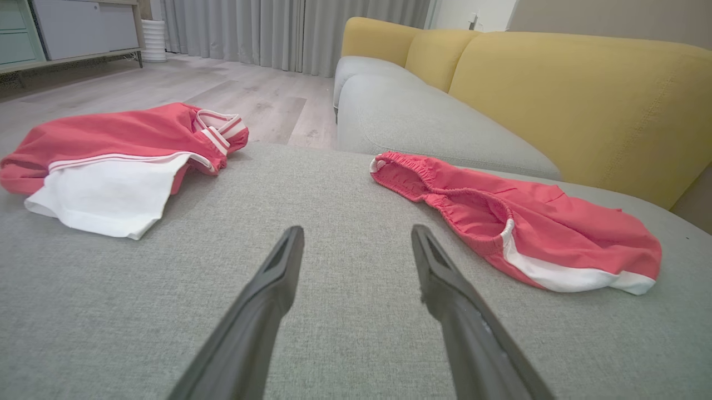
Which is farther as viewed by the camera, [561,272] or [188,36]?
[188,36]

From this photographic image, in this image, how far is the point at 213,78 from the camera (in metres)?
2.406

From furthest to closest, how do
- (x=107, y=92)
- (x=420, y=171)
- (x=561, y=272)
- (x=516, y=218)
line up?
1. (x=107, y=92)
2. (x=420, y=171)
3. (x=516, y=218)
4. (x=561, y=272)

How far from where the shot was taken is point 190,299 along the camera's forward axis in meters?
0.178

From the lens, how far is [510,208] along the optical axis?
0.265 m

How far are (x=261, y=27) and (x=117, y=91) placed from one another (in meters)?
2.070

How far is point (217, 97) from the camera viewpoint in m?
1.900

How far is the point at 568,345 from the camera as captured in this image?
194 millimetres

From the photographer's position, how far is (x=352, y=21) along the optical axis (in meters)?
2.474

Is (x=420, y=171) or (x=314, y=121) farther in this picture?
(x=314, y=121)

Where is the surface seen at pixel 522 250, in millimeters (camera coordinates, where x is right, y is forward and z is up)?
(154, 250, -36)

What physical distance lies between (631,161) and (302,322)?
0.855 meters

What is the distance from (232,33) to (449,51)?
109.81 inches

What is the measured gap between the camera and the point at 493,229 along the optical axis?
275 millimetres

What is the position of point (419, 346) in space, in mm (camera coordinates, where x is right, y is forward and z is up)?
(42, 178, -89)

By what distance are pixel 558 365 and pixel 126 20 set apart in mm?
3147

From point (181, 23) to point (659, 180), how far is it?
4271 mm

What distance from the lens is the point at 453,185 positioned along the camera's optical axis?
306mm

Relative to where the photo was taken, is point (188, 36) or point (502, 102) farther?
point (188, 36)

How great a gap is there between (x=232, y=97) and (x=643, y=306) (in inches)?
89.85

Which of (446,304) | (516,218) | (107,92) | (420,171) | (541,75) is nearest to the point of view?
(446,304)

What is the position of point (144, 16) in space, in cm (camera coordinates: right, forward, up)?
(-199.4, 242.6, 184.7)

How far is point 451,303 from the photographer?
7.4 centimetres
